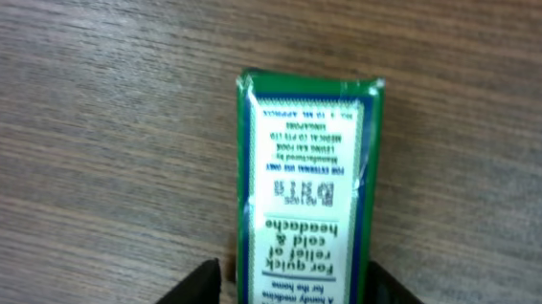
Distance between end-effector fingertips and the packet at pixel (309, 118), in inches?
Something like 2 inches.

